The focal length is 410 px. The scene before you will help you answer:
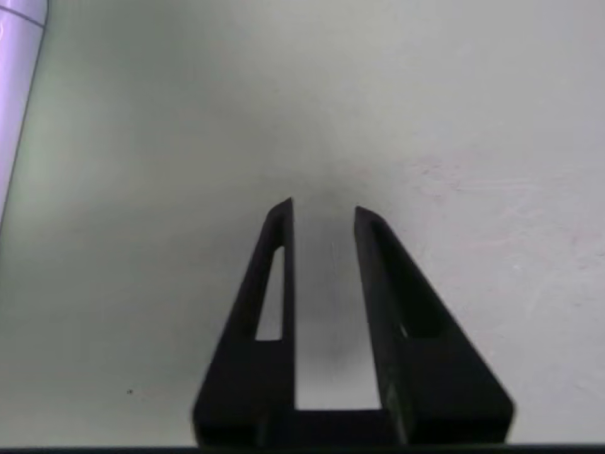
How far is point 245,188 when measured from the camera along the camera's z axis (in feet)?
0.470

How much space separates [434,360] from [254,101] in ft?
0.331

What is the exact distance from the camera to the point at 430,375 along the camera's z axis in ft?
0.257

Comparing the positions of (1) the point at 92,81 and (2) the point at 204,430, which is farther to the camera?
(1) the point at 92,81

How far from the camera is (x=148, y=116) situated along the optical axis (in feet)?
0.463

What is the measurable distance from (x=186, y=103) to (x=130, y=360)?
0.321 ft

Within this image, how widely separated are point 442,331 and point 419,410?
0.024m

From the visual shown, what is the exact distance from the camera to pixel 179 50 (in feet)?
0.455

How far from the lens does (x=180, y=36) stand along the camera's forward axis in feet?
0.453

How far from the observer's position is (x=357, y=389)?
0.493 feet

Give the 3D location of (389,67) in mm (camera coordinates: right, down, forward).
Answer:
(29, -54, 138)

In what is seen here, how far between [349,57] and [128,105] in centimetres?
7.9

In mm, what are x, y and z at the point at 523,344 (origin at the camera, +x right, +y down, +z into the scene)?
(79, 42, 147)

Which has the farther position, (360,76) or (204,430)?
(360,76)

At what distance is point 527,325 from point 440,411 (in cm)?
9.4

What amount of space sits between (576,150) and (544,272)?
43 millimetres

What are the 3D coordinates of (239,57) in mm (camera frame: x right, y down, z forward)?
(-22, -58, 138)

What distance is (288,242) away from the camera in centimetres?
12.8

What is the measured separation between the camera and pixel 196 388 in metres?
0.152

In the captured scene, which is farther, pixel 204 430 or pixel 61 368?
pixel 61 368

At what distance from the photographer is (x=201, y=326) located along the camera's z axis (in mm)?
149
